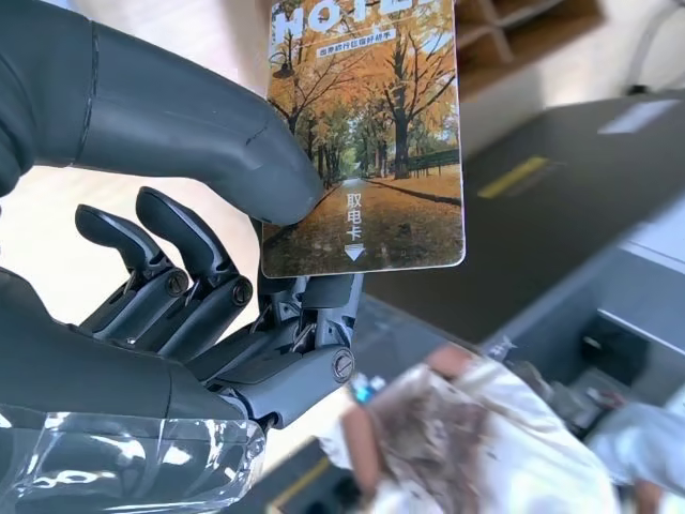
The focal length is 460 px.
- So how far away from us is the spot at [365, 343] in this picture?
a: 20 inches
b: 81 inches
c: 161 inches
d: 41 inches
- a: 20 inches
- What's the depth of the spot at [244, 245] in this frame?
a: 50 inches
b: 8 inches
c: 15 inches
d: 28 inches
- c: 15 inches
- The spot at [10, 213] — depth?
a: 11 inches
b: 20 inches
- a: 11 inches
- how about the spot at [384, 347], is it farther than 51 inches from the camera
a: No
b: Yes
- a: No
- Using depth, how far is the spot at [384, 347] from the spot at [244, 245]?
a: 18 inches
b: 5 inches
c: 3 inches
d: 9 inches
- d: 9 inches
